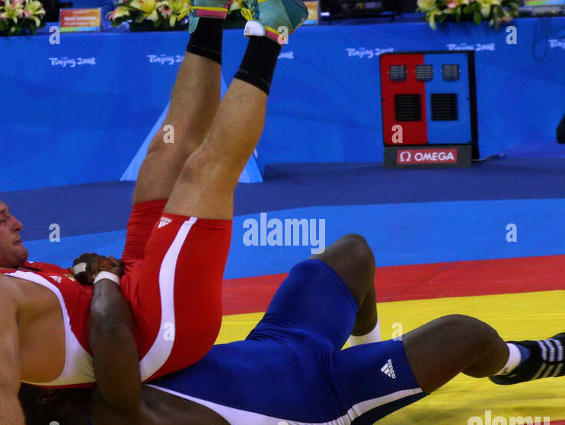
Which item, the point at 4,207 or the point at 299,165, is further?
the point at 299,165

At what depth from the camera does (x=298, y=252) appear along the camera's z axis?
6.60 meters

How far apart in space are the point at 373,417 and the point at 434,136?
4.93 metres

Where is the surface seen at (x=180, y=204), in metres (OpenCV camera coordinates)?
(-0.25, -0.02, 3.55)

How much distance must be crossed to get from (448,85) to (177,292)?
5.01 meters

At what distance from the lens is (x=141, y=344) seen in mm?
3438

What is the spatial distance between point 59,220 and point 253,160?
132 cm

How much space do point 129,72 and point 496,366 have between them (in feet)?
17.9

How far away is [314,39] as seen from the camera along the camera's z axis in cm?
870

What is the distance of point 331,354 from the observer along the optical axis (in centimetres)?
366

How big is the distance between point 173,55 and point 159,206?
4930mm

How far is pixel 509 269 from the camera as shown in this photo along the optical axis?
5.92 meters

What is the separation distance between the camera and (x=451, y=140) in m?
8.44

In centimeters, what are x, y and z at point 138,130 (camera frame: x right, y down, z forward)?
(-88, -50, 885)

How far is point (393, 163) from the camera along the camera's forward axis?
8.51m

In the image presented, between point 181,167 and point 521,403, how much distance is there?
112 centimetres

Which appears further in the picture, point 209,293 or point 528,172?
point 528,172

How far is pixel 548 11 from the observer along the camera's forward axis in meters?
8.54

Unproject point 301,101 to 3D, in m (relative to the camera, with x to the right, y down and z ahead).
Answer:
(0.12, -0.68, 8.80)

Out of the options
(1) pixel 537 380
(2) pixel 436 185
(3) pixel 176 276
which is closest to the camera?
(3) pixel 176 276

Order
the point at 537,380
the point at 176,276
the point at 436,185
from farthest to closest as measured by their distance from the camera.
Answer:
the point at 436,185
the point at 537,380
the point at 176,276

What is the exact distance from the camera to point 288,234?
6.93 m

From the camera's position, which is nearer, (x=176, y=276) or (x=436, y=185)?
(x=176, y=276)
